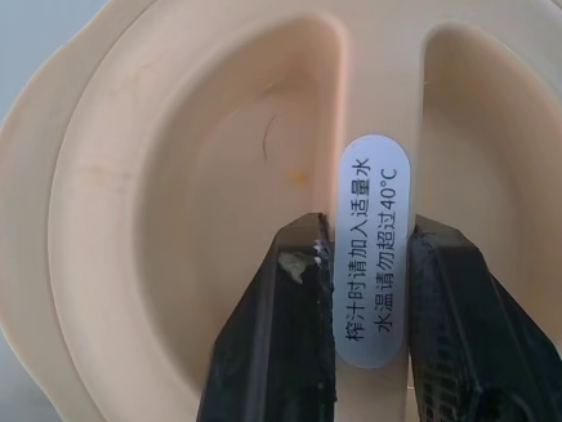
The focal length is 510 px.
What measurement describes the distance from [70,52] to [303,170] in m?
0.053

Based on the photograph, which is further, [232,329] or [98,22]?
[98,22]

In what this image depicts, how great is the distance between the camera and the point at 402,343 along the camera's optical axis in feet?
0.289

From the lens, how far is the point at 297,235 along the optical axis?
0.082 m

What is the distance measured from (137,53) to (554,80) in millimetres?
83

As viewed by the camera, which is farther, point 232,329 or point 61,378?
point 61,378

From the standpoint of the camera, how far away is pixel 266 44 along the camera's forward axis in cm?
10.1

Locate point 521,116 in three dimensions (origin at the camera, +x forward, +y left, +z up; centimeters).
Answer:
(10.2, -5.0, 2.0)

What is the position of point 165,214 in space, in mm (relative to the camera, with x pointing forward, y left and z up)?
(106, 24, -1)

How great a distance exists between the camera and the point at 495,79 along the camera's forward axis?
0.335 feet

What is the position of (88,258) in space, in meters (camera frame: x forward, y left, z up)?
(0.097, 0.036, -0.009)

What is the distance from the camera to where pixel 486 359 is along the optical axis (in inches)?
2.41

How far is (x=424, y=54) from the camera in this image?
0.317 ft

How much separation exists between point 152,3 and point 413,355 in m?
0.082

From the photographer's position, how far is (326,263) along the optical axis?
7.3 centimetres

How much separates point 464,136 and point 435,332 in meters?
0.061

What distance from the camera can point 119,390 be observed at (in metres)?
0.098

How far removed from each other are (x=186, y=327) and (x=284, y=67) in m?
0.057

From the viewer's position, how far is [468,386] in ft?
0.196

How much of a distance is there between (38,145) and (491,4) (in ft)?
0.305
